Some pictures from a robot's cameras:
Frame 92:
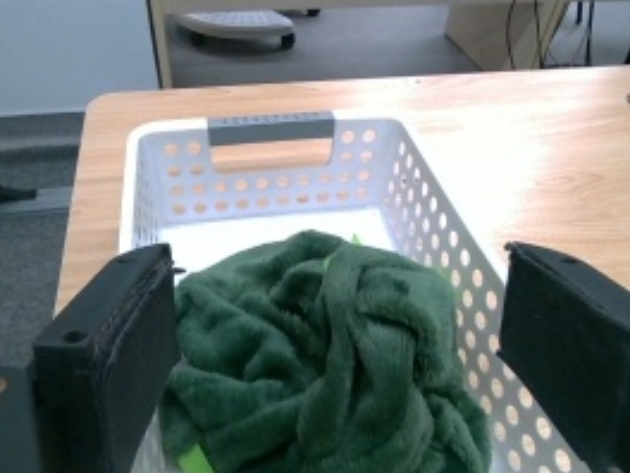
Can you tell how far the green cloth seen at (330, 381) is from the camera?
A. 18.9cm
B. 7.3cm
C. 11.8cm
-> A
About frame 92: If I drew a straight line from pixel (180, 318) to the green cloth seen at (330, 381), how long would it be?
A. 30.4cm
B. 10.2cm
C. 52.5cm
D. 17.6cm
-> B
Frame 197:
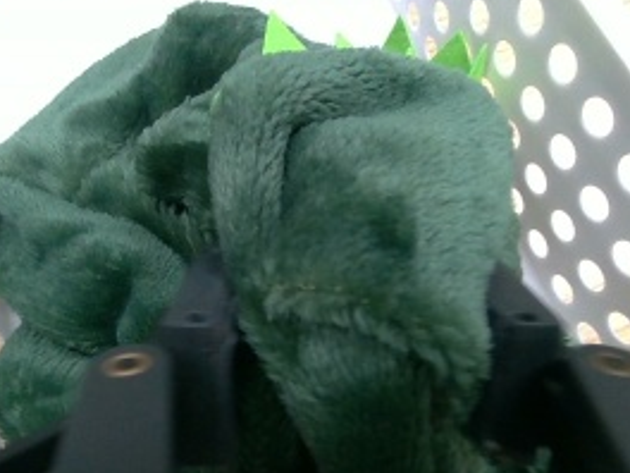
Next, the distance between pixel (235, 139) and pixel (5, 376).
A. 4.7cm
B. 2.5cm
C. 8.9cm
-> C
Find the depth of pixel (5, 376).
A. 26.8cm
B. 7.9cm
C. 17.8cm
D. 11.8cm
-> D
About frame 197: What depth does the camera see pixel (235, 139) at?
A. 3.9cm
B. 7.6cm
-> B
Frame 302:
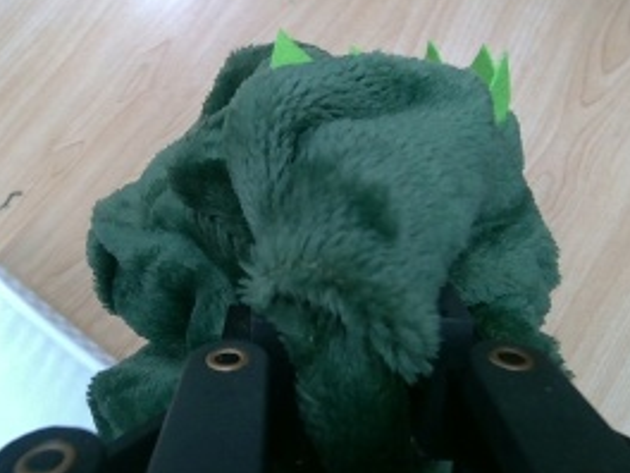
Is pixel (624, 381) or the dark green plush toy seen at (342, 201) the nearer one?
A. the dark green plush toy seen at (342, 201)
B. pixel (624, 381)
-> A
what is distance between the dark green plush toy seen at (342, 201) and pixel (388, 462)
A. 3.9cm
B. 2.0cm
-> A
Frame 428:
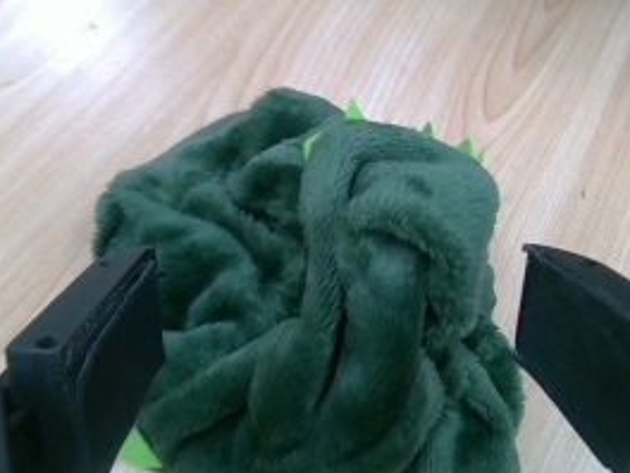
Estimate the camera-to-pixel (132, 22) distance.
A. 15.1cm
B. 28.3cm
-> B
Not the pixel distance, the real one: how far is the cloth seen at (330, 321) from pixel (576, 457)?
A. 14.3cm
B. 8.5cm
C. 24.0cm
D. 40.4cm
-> A
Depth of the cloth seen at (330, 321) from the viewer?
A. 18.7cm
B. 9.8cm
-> B
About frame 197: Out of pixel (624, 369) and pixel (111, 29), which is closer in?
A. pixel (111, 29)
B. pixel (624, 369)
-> B
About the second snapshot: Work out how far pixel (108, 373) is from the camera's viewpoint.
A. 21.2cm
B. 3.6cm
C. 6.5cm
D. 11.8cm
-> C
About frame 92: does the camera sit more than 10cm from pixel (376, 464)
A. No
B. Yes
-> B
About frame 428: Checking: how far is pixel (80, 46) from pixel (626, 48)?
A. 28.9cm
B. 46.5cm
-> A
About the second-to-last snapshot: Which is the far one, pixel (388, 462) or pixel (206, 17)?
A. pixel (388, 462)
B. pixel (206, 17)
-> B
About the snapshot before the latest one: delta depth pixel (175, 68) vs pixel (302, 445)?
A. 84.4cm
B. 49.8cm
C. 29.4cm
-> C
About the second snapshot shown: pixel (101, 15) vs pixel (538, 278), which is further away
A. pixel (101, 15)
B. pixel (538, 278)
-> A
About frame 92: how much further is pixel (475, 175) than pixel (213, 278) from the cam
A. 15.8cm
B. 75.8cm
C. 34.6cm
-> A
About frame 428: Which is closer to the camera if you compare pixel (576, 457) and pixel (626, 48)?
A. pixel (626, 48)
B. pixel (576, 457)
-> B
